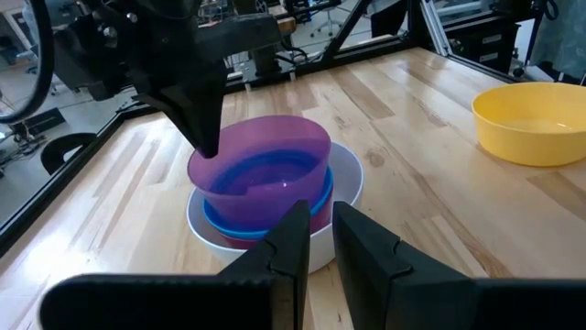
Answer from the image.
> Q: distance between pixel (123, 120) and pixel (485, 212)? (Unit: m)
0.774
> Give the 3D distance separating pixel (325, 252) and pixel (366, 46). (Unit: m)
0.689
> In three-dimensional space, how far apart are pixel (504, 120) and pixel (168, 202)? (Unit: m)
0.469
> pixel (504, 120) further than 0.3 m from cam
True or false?
True.
> Give me the range from the camera to pixel (401, 140). (Unit: m)
0.416
